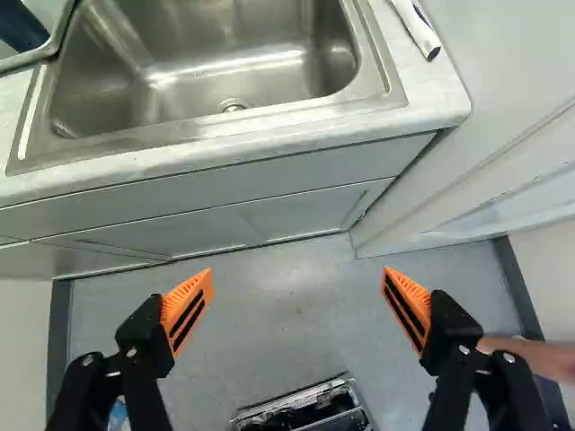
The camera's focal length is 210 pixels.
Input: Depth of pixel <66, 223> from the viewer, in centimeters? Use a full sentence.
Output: From where the picture was taken, pixel <66, 223> is about 44.2 centimeters away.
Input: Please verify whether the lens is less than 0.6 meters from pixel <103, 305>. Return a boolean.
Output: False
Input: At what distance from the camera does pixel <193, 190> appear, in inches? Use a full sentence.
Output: The estimated depth of pixel <193, 190> from the camera is 15.9 inches.
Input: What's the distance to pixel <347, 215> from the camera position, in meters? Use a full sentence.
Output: The depth of pixel <347, 215> is 0.796 meters.
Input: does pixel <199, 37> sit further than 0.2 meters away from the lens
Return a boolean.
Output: True
